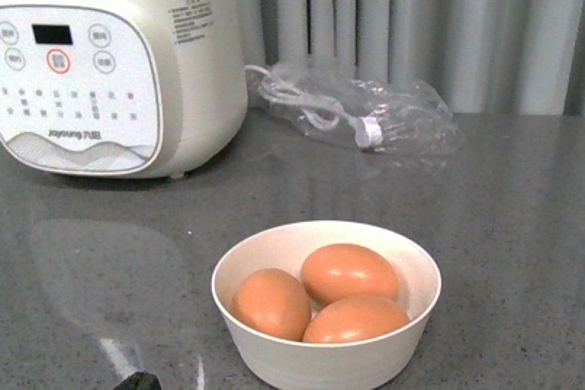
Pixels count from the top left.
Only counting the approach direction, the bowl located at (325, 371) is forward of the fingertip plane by 13.2 centimeters.
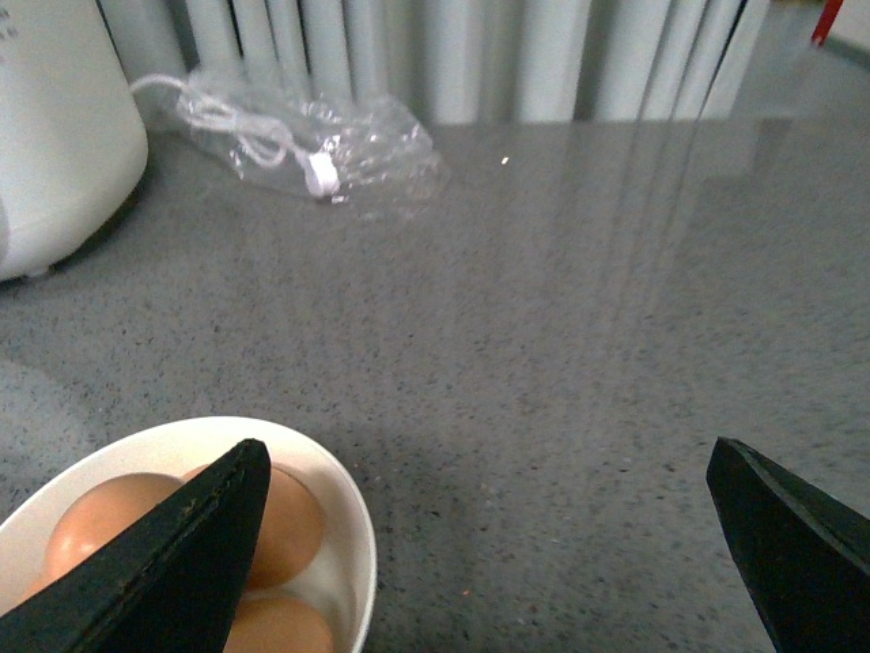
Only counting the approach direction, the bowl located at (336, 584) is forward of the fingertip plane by 3.2 centimeters.
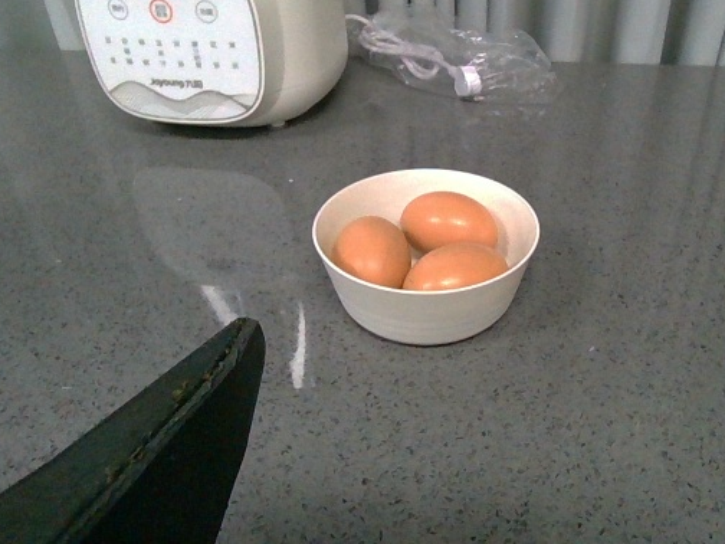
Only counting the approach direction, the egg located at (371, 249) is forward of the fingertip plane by 16.6 centimeters.
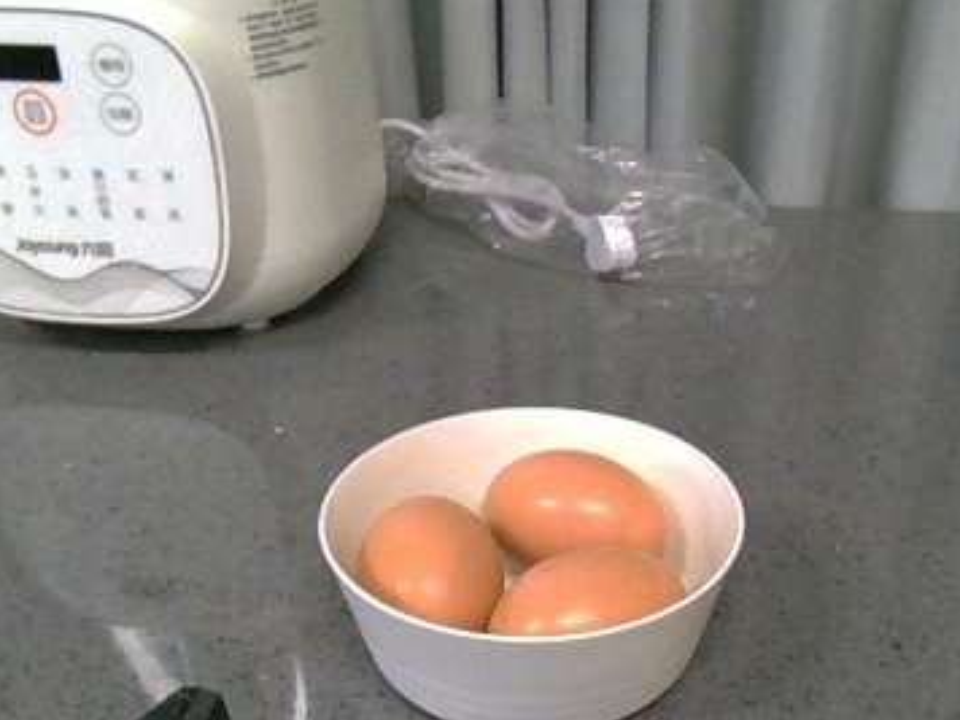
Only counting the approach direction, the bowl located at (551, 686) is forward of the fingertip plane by 13.2 centimeters.
